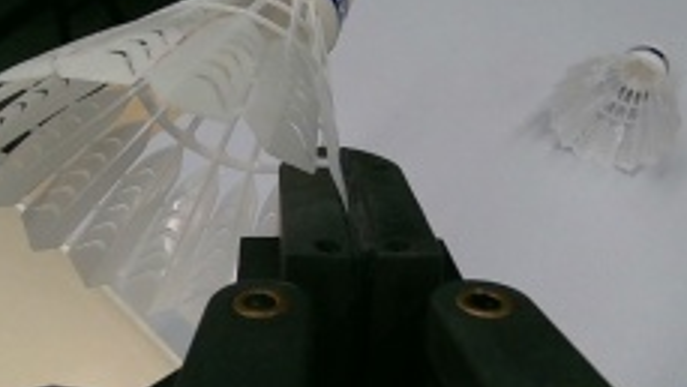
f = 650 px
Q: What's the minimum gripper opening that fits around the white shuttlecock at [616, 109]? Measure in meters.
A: Around 0.066 meters.
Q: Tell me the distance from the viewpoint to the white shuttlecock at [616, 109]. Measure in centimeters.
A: Around 36.8 centimeters.
